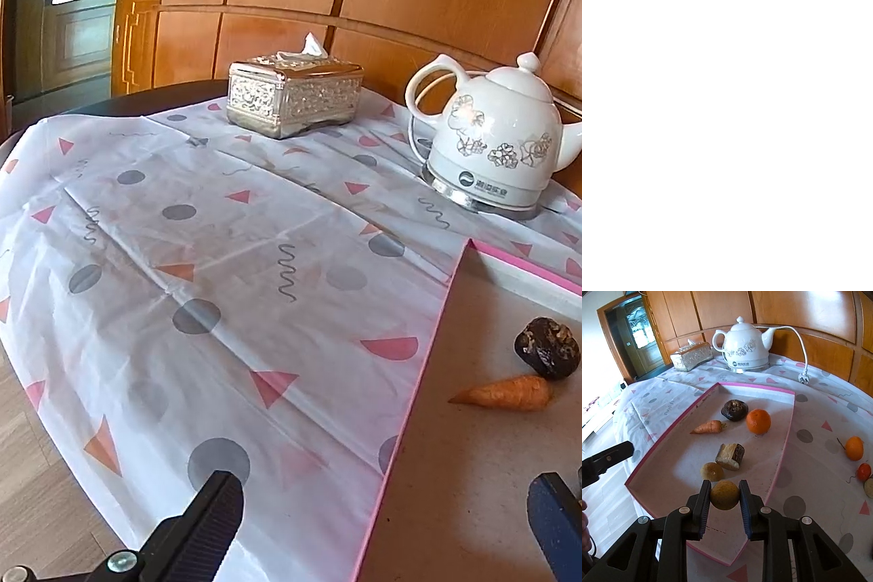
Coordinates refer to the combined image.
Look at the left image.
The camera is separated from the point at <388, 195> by 17 in.
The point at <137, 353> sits 9 in from the camera.
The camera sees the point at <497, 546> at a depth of 6 in.
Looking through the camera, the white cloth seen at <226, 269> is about 12 in away.
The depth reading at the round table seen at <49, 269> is 12 in.
